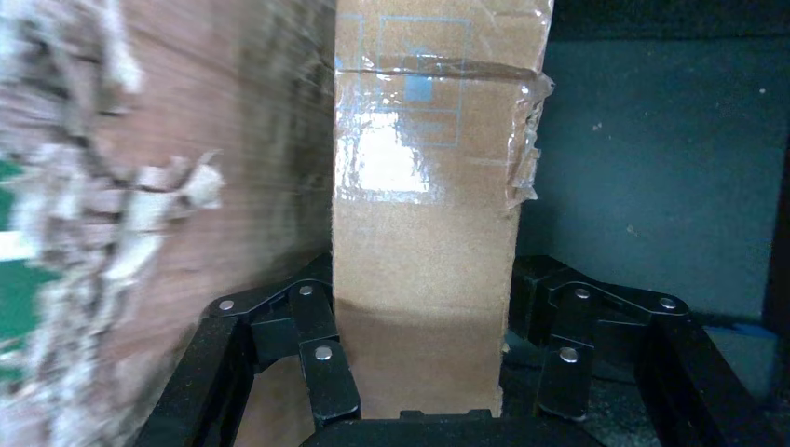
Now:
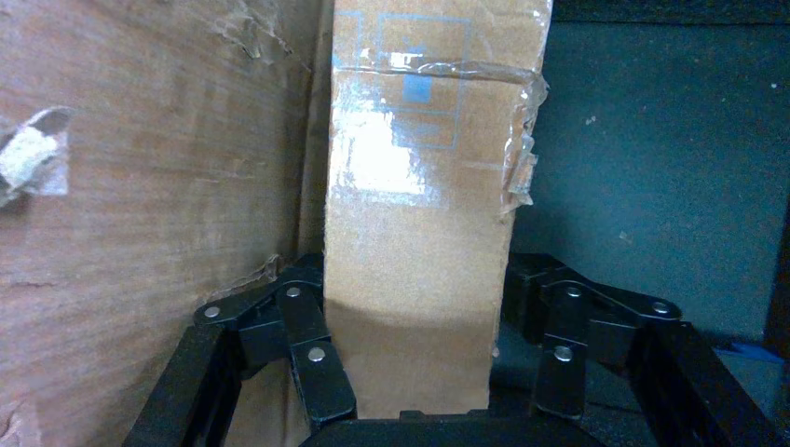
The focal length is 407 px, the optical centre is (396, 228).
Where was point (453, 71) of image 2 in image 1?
moved
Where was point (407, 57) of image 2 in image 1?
moved
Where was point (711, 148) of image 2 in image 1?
[707, 148]
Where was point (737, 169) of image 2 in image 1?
[731, 167]
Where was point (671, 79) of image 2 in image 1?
[669, 87]
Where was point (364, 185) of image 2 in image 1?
moved
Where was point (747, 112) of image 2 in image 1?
[739, 115]
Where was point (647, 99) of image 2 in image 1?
[648, 106]
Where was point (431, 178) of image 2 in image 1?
moved
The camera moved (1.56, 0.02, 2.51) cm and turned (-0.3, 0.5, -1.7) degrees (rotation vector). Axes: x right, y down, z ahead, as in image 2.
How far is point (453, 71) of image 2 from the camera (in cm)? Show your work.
Same point in image 1: it moved, so can't triangulate
Depth ≈ 11.1 cm
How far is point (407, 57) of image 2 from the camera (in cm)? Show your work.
Same point in image 1: it moved, so can't triangulate
Depth ≈ 11.1 cm
